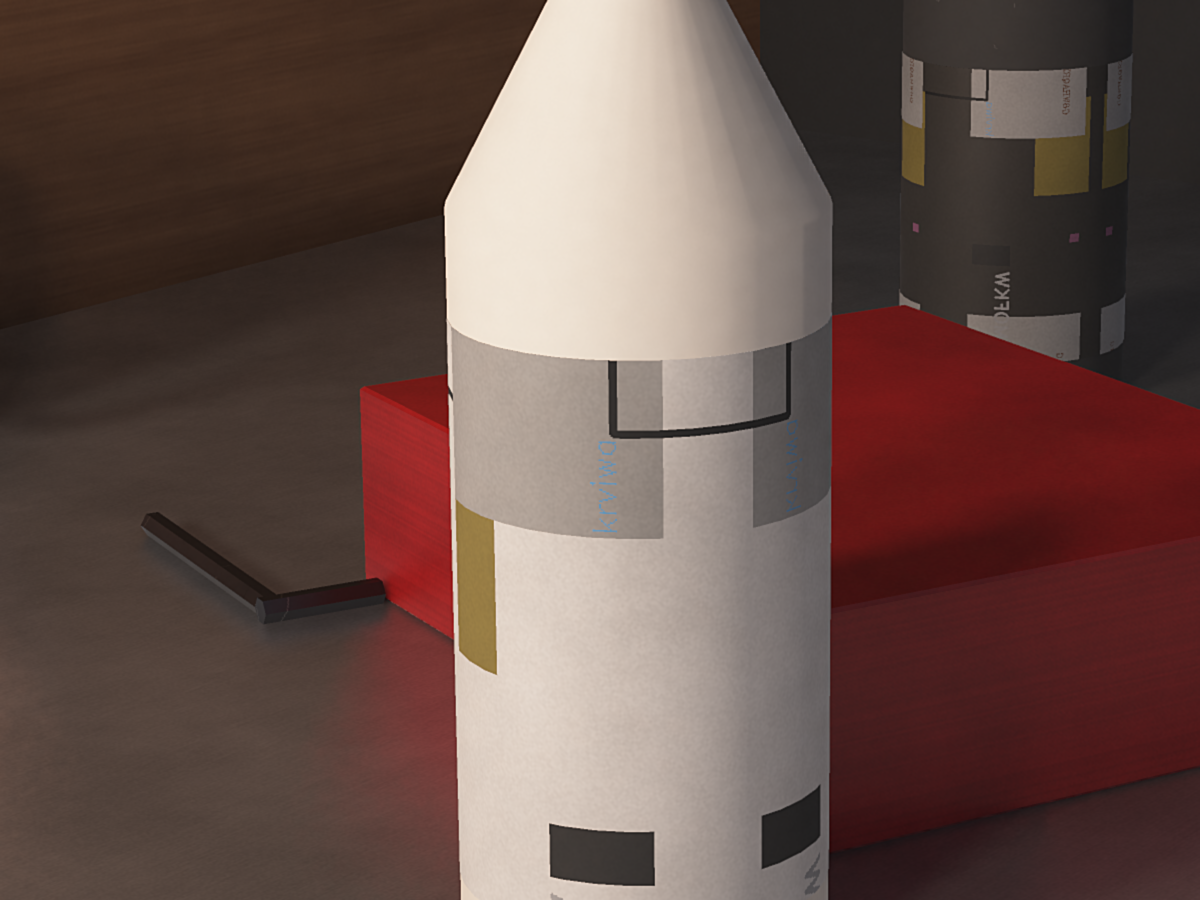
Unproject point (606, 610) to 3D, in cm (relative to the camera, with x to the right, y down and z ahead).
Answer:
(0.1, 2.7, 61.0)

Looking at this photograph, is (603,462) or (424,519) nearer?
(603,462)

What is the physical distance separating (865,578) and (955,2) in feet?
1.06

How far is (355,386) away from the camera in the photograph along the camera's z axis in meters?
1.05

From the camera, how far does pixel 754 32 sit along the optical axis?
1.42 metres

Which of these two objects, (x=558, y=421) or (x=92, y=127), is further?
(x=92, y=127)

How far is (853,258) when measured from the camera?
3.945 ft

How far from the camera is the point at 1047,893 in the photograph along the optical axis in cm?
68.1

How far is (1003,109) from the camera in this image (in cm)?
98.7

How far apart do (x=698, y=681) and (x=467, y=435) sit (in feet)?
0.19

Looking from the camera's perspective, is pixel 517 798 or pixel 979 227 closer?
pixel 517 798

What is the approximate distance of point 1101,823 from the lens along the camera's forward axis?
71.5 cm

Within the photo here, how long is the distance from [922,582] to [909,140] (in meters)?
0.33

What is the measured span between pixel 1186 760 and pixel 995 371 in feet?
0.48

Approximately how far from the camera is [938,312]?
1.01 metres

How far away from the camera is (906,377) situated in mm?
853

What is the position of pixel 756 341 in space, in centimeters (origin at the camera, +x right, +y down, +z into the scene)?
(2.6, -1.8, 60.3)
